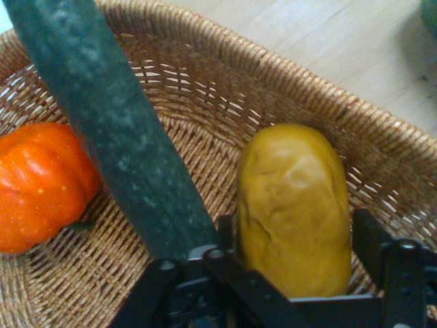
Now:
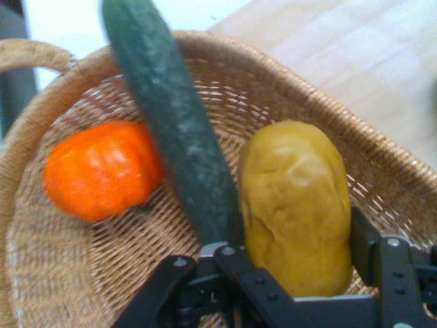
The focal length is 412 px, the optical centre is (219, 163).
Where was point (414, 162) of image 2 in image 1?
[396, 124]
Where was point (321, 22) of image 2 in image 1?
out of view
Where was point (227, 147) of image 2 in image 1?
[175, 136]
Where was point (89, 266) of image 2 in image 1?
[31, 302]
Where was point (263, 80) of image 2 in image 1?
[200, 48]
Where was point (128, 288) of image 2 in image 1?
[81, 320]
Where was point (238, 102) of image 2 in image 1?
[179, 81]
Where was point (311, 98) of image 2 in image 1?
[261, 62]
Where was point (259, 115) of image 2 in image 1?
[206, 94]
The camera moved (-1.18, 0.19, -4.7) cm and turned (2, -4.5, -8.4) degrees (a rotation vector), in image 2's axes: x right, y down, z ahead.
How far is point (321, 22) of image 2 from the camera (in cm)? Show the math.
Match in image 1: out of view, so can't triangulate
Depth ~ 31.1 cm
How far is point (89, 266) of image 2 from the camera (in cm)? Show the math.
Match in image 1: (31, 302)
Lens distortion: small
Without the rotation = (31, 302) rotated by (-2, 4.5, 8.4) degrees = (48, 287)
Parallax in x = 48 - 89 = -41 px
Pixels from centre = 48 - 219 = -171 px
Depth = (focal length * move right - pixels from centre * move ahead) / parallax = (412 * (-1.18) - (-171) * (-4.7)) / (-41) = (-486.16 - 803.7) / (-41) = -1289.86 / (-41) = 31.5 cm
